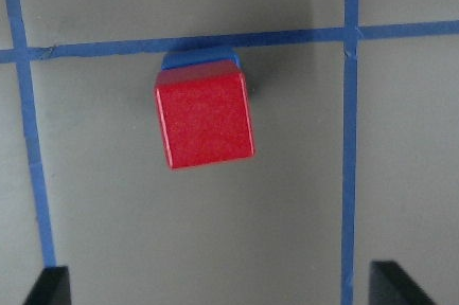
Please tell me the depth of the red block seen at (202, 102) as seen from the camera. Report lengths in inches.
Answer:
10.5 in.
What's the tool-frame vertical offset between the gripper's line and the blue block seen at (176, 59)? Report lengths in inches.
Answer:
2.7 in up.
Along the gripper's pointing direction, would the blue block seen at (176, 59) lie beyond a 4 in advance? True or false?
Answer:
True.
I'm aiming for the blue block seen at (176, 59): left or right from here?
Answer:
Left.
how much to move the arm left or right and up or down so it lines up with the red block seen at (202, 102)
Report lengths in inches.
Answer:
0.0 in to the left / 1.8 in up.
